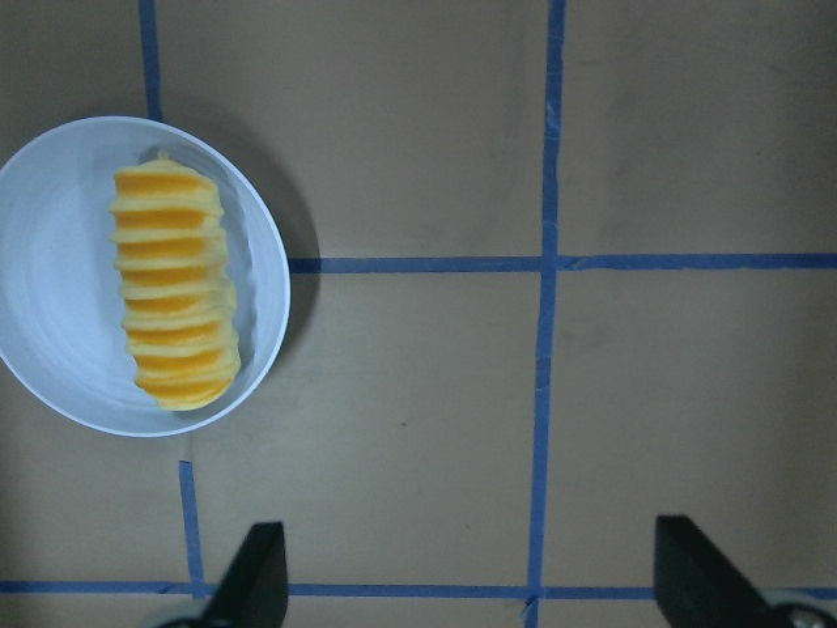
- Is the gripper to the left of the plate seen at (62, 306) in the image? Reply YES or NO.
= NO
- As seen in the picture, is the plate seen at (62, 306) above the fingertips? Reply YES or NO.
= YES
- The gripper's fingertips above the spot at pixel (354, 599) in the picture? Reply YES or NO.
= YES
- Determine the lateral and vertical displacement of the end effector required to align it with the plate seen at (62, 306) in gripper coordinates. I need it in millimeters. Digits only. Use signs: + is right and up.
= [-251, 35]
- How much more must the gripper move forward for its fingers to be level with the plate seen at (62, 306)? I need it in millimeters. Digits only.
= 247
